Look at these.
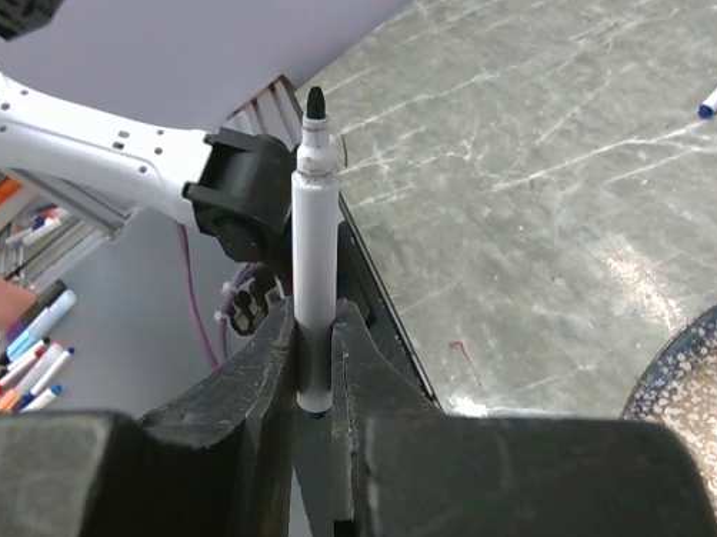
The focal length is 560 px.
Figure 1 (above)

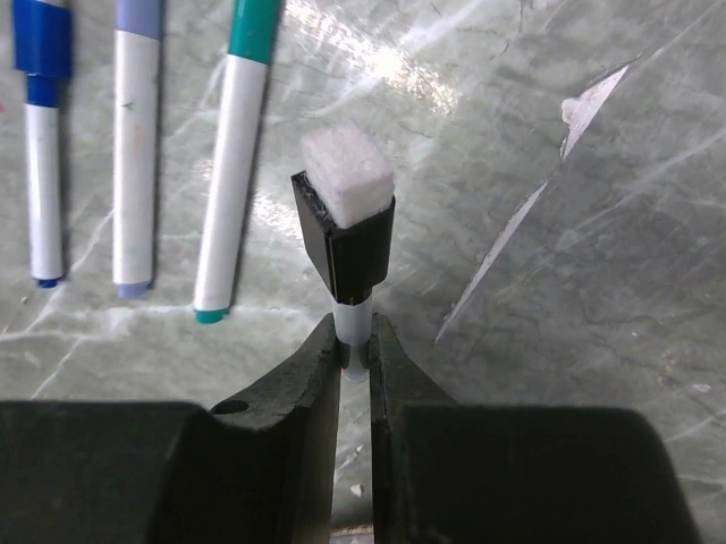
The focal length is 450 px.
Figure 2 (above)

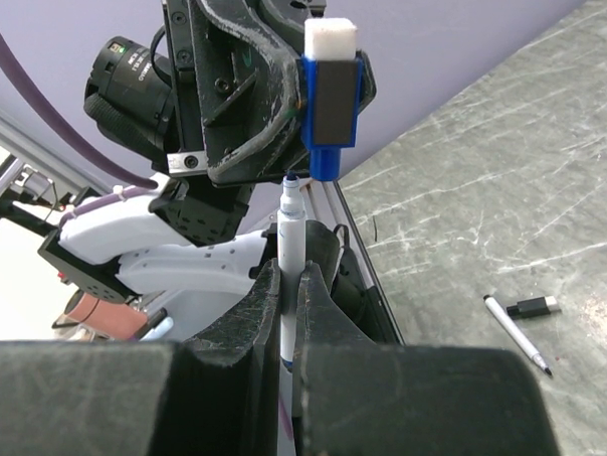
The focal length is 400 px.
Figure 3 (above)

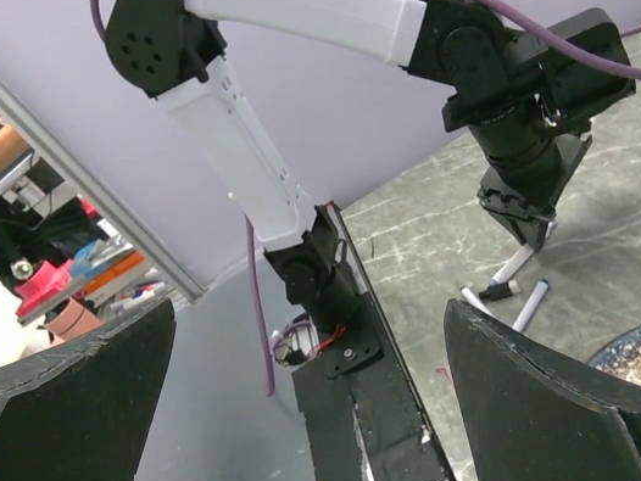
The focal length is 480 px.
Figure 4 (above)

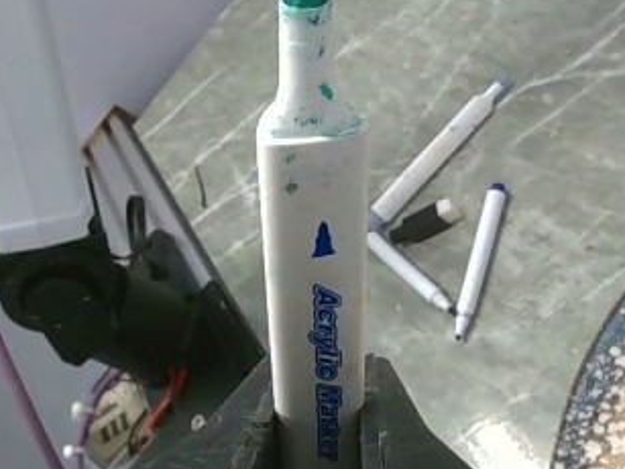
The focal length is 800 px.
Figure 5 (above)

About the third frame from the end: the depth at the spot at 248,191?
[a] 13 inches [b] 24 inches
a
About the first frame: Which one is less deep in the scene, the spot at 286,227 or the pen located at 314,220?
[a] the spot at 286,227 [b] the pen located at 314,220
b
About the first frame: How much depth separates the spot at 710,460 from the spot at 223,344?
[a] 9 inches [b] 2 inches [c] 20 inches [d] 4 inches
a
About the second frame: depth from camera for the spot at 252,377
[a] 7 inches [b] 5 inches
a
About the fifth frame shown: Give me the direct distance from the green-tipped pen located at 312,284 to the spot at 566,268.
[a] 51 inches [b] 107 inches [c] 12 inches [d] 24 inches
c
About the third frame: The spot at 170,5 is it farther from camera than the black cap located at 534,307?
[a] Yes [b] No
b
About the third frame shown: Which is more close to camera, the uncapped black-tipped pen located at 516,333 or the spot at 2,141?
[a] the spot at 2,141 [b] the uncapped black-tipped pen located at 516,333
b
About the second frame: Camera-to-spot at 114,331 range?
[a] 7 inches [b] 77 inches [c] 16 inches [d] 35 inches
a
